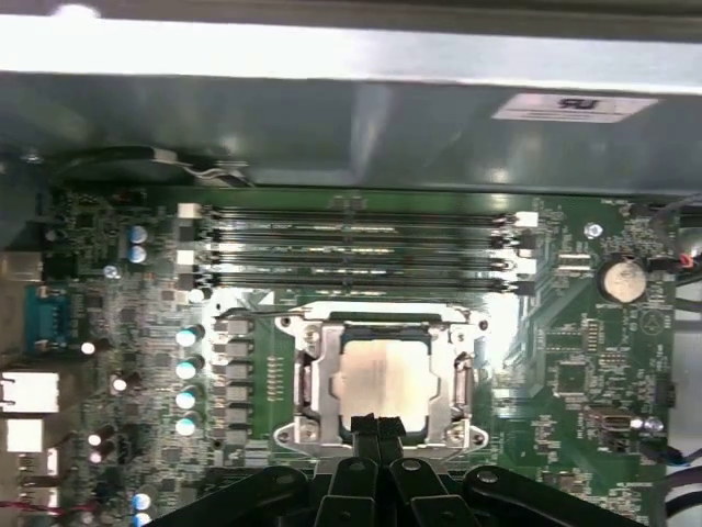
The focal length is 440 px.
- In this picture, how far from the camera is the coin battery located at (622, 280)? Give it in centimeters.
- 20.7 cm, roughly.
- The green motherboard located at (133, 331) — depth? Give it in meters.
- The camera is 0.208 m from the green motherboard located at (133, 331).
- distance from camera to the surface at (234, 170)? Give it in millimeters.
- About 192 mm from the camera.
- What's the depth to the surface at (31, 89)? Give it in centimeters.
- 10.0 cm, roughly.
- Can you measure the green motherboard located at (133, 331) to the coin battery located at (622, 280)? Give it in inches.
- roughly 9.3 in
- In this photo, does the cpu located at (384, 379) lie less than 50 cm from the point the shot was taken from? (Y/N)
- Y
